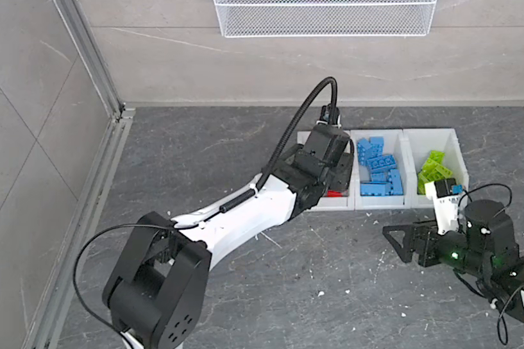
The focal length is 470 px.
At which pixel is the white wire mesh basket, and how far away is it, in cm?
(402, 3), 89.6 cm
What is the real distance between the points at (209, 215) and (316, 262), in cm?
45.0
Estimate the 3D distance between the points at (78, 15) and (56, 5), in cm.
4.8
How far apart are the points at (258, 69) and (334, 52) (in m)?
0.197
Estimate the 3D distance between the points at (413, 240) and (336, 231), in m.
0.257
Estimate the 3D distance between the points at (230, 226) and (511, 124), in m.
0.898
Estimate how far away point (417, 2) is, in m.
0.896
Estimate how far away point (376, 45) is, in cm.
113.5
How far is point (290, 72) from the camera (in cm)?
118.8
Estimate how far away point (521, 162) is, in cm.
112.1
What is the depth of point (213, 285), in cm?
92.2
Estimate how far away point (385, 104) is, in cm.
124.2
